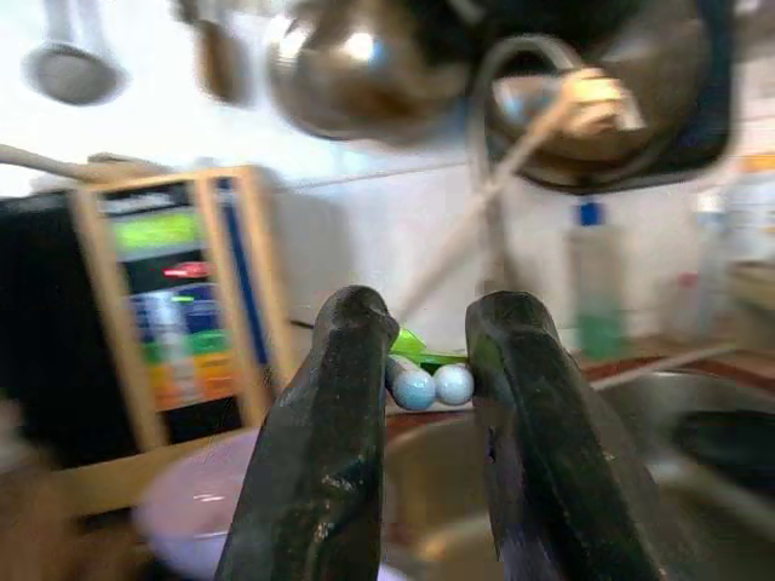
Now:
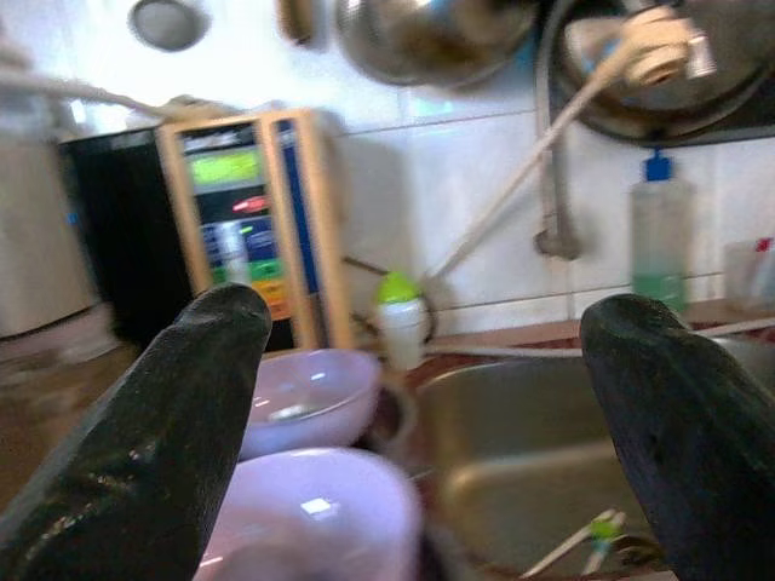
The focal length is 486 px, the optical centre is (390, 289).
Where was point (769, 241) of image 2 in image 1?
[693, 278]
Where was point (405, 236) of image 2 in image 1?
hidden
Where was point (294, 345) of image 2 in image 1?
[243, 424]
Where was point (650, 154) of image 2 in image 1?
[582, 200]
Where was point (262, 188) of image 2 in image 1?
[199, 252]
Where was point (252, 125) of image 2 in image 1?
[186, 184]
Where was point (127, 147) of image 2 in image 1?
[31, 212]
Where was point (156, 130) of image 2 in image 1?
[69, 192]
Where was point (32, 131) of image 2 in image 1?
out of view
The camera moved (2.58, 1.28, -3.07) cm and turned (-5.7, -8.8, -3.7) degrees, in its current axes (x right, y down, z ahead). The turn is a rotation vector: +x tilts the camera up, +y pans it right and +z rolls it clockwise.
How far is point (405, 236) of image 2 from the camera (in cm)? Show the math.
In image 1: hidden, so can't triangulate
Depth ≈ 62.9 cm
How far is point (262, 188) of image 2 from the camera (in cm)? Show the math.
In image 1: (199, 252)
Lens distortion: small
Corrected for the turn = (199, 252) rotated by (5.7, 8.8, 3.7) degrees = (283, 196)
Parallax in x = 283 - 262 = 21 px
Pixels from centre = 283 - 390 = -107 px
Depth = (focal length * move right - pixels from centre * move ahead) / parallax = (486 * 2.58 - (-107) * (-3.07)) / 21 = (1253.88 - 328.49) / 21 = 925.39 / 21 = 44.1 cm
